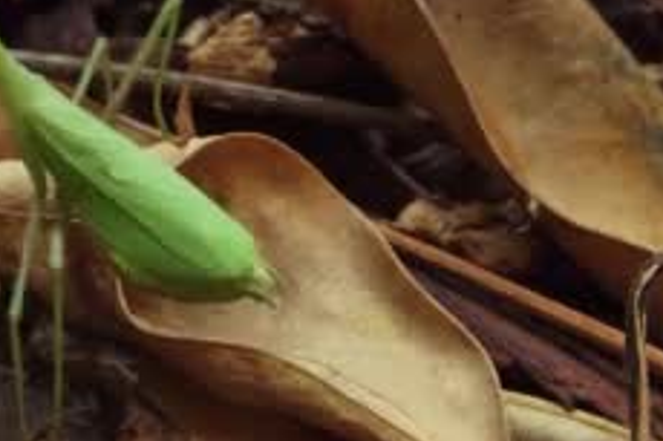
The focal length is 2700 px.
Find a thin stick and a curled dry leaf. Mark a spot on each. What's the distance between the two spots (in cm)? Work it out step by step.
Thin stick: at (255, 99), depth ≈ 24.6 cm
Curled dry leaf: at (226, 353), depth ≈ 20.4 cm
Difference across the image ≈ 2.1 cm
Depth difference = 24.6 - 20.4 = 4.2 cm
Distance = √(difference across the image² + depth difference²) = √(2.1² + 4.2²) = 4.7 cm
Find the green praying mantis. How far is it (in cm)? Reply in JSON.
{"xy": [38, 122], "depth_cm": 22.1}
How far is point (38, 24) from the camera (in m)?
0.262
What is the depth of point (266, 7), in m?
0.256
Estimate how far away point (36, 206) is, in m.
0.216
